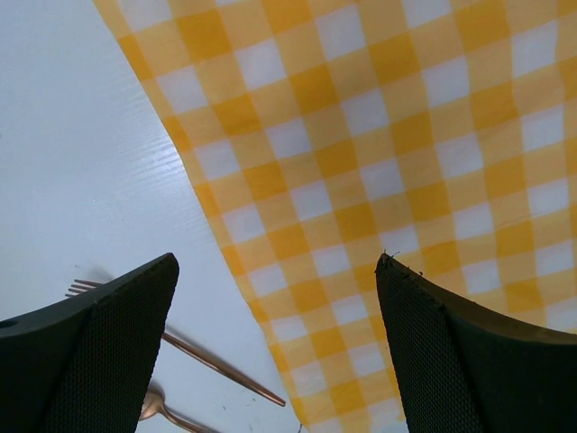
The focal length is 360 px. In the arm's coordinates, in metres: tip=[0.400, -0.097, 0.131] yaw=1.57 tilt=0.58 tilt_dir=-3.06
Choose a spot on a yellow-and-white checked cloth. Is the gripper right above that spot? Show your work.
Yellow-and-white checked cloth: at (341, 130)
Where the gripper would land: (288, 196)
Offset right in the picture ≈ 0.035 m
Offset up in the picture ≈ 0.047 m
Picture right, in the arm's axes = (cos(yaw), sin(yaw)) = (cos(1.57), sin(1.57)) = (0.001, 1.000)
Picture up, in the arm's axes = (-sin(yaw), cos(yaw)) = (-1.000, 0.001)
Move = offset right * picture right + offset up * picture up = 0.035 * (0.001, 1.000) + 0.047 * (-1.000, 0.001) = (-0.047, 0.035) m
Target = tip + move = (0.400, -0.097) + (-0.047, 0.035) = (0.353, -0.062) m
Length of the move = sqrt((-0.047)^2 + 0.035^2) = 0.059 m
Lined up (within 0.02 m)? 0.059 >= 0.02, so no
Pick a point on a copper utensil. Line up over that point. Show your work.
Copper utensil: at (195, 351)
Where the gripper would land: (288, 196)
Offset right in the picture ≈ -0.083 m
Offset up in the picture ≈ -0.147 m
Picture right, in the arm's axes = (cos(yaw), sin(yaw)) = (cos(1.57), sin(1.57)) = (0.001, 1.000)
Picture up, in the arm's axes = (-sin(yaw), cos(yaw)) = (-1.000, 0.001)
Move = offset right * picture right + offset up * picture up = -0.083 * (0.001, 1.000) + (-0.147) * (-1.000, 0.001) = (0.147, -0.083) m
Target = tip + move = (0.400, -0.097) + (0.147, -0.083) = (0.547, -0.180) m
Length of the move = sqrt(0.147^2 + (-0.083)^2) = 0.169 m
Lined up before moving (within 0.02 m)? 0.169 >= 0.02, so no
